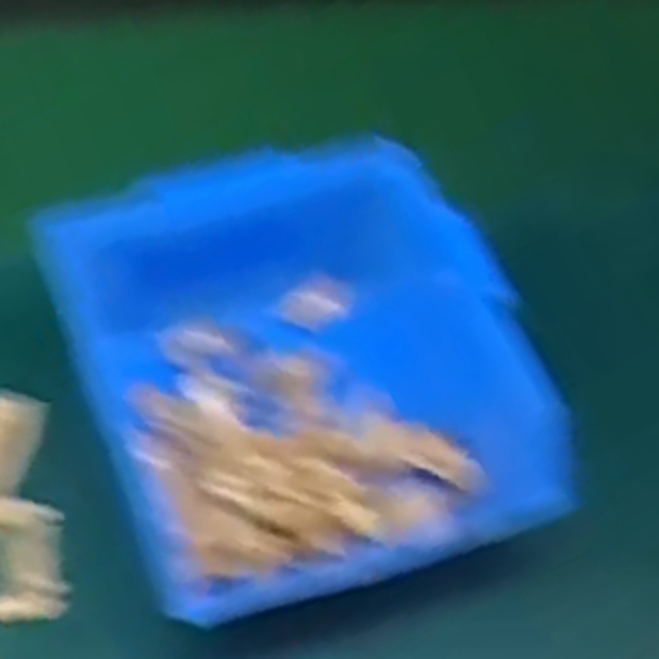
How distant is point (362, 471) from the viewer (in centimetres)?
47.2

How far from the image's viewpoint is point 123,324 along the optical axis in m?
0.481

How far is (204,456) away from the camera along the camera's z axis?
0.470 meters

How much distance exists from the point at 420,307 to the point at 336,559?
0.094m

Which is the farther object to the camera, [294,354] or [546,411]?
[294,354]

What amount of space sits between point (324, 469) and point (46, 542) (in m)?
0.090

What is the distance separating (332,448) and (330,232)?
7.6 cm

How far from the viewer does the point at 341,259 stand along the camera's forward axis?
1.652ft

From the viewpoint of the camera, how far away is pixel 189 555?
450mm

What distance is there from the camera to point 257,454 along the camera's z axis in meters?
0.472

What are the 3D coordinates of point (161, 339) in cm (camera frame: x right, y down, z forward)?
(-5.6, 0.3, 49.7)

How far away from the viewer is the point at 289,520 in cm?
45.5

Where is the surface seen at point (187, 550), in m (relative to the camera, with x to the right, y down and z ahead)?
(-0.043, 0.068, 0.451)

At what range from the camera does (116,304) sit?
0.477 metres

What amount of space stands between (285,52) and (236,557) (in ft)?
2.303

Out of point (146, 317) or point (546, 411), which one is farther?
point (146, 317)

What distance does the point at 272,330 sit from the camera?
19.99 inches

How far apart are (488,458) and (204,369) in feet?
0.322

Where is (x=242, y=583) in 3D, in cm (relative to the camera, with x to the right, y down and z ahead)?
(-2.6, 7.5, 44.0)
